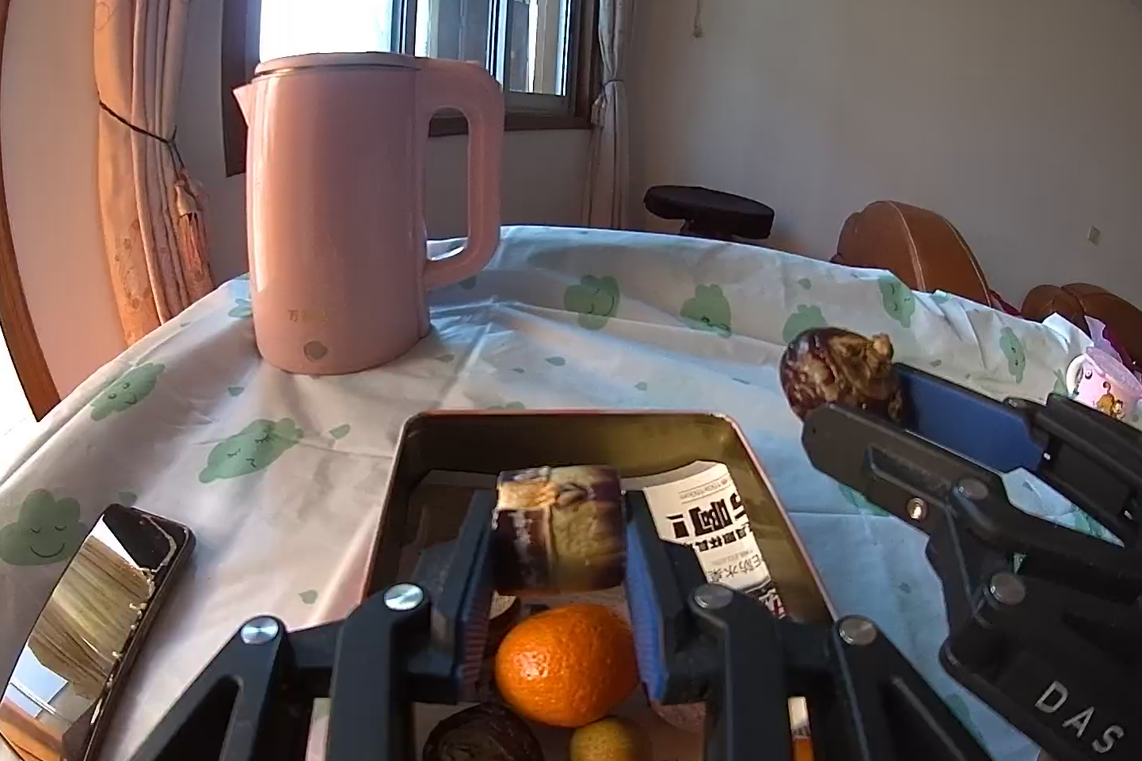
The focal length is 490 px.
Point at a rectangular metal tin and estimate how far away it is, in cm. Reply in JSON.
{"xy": [564, 431], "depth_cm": 21.8}
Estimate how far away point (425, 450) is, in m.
0.214
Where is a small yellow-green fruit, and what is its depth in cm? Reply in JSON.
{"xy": [609, 753], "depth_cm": 10.8}
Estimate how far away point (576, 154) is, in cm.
208.2
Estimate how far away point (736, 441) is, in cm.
20.7
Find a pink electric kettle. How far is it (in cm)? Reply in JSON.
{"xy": [358, 212], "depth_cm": 27.5}
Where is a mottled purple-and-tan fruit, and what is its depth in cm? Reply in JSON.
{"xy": [559, 538], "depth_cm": 10.1}
